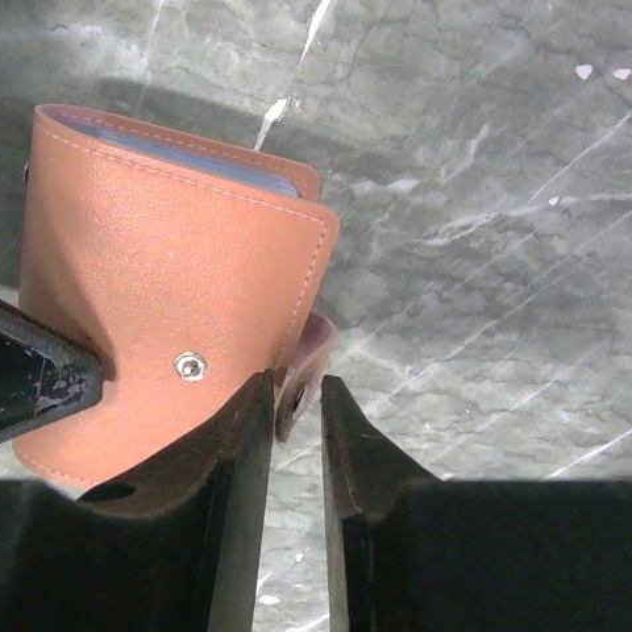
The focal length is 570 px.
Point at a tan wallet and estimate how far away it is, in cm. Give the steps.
Pixel: (177, 256)
Endpoints: (19, 293), (311, 305)
Size in pixels = √((311 − 19)² + (305 − 293)²) = 292 px
Actual size ≈ 7.8 cm
Distance from the camera = focal length × actual size / size in pixels = 570 × 7.8 / 292 = 15.2 cm
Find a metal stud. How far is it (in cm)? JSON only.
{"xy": [188, 362], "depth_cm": 15.3}
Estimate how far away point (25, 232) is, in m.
0.146
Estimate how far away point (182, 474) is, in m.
0.081
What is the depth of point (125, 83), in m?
0.146
